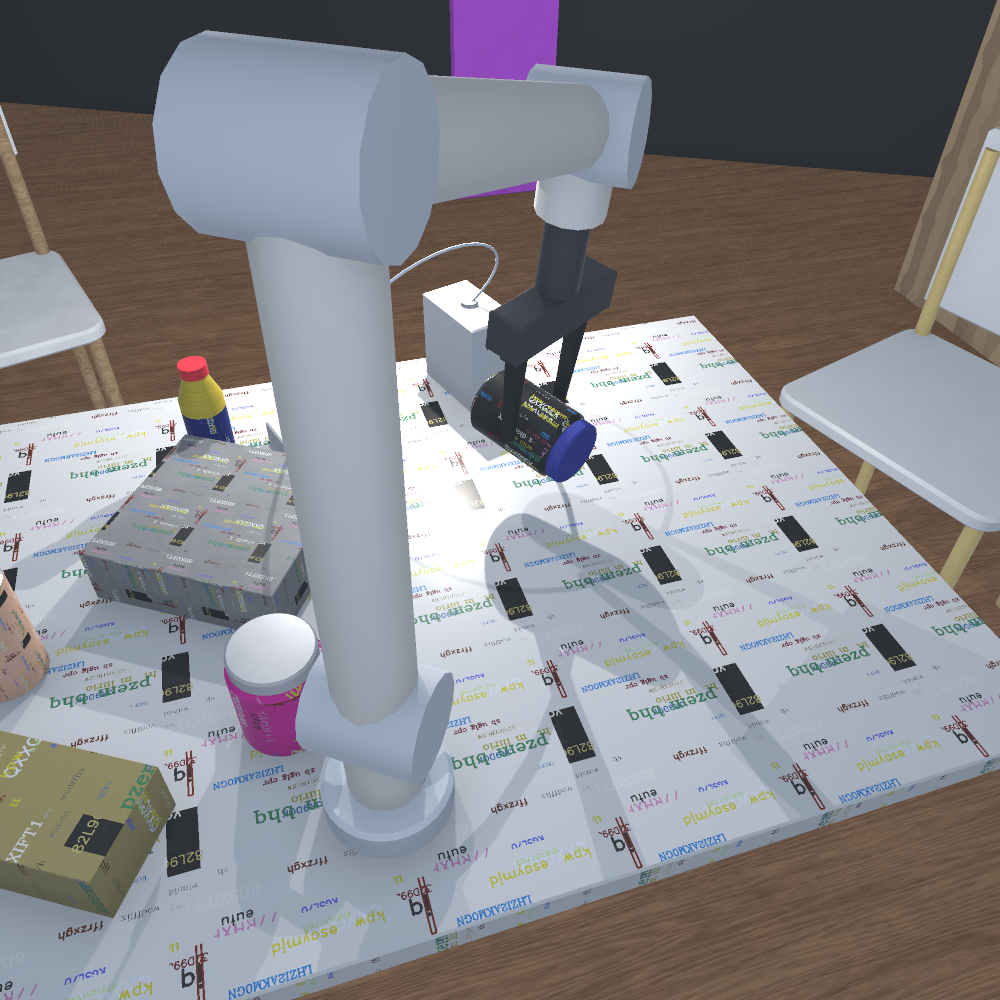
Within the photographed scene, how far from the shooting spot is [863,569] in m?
0.883

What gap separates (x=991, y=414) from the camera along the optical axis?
1.497 metres

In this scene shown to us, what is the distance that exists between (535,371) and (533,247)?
1970 mm

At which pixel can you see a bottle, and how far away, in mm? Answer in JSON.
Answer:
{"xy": [202, 402], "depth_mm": 913}

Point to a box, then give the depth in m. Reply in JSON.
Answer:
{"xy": [205, 538], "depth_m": 0.815}

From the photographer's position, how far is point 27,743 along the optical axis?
65.3 cm

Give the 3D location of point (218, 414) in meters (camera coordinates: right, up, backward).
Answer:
(-0.308, 0.094, -0.932)

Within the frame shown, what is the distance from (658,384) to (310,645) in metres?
0.640

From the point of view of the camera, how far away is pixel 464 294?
1058mm

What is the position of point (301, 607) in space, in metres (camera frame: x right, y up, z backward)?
(-0.194, -0.105, -0.833)

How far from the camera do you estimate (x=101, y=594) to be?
0.834 m

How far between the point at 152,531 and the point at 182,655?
0.125 m

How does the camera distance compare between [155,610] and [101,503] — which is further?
[101,503]

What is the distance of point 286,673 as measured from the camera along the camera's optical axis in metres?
0.654

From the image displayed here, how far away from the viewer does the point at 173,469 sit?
890 millimetres

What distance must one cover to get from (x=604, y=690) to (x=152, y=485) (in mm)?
498

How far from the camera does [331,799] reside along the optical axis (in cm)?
64.7

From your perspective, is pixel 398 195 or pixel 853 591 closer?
pixel 398 195

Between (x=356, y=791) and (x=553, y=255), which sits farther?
(x=553, y=255)
